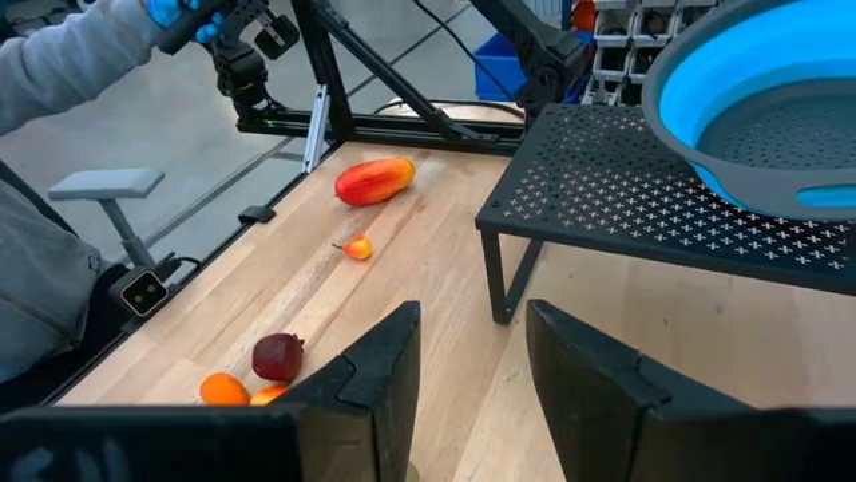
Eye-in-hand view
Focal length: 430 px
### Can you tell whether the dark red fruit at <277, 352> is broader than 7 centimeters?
No

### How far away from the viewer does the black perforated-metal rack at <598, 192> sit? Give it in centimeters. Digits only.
38

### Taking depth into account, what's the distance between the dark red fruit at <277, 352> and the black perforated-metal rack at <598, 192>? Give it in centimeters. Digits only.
34

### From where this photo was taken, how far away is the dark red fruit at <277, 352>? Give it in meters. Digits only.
0.43

